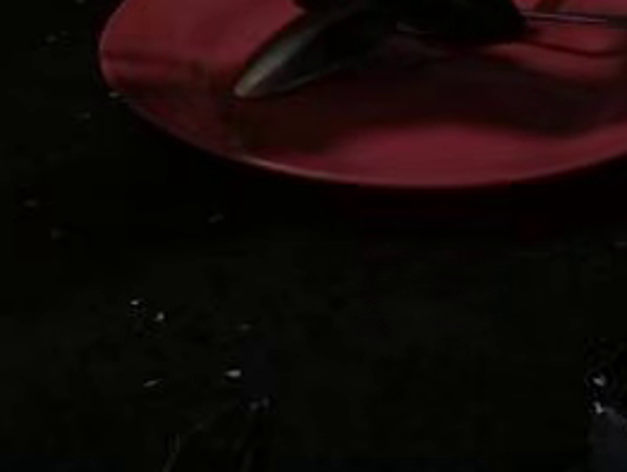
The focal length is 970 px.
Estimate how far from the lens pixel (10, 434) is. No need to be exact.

0.23 meters

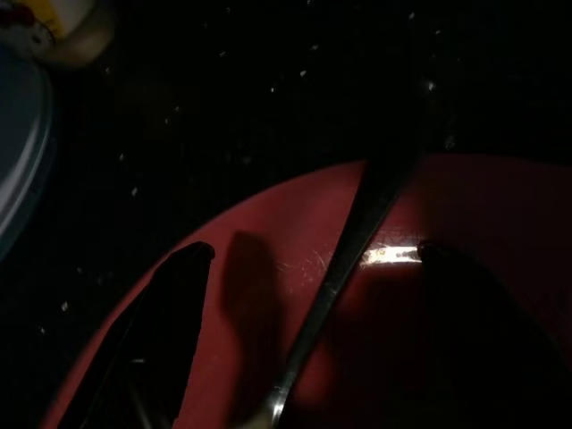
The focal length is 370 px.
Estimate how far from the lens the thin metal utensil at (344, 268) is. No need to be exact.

0.11 meters

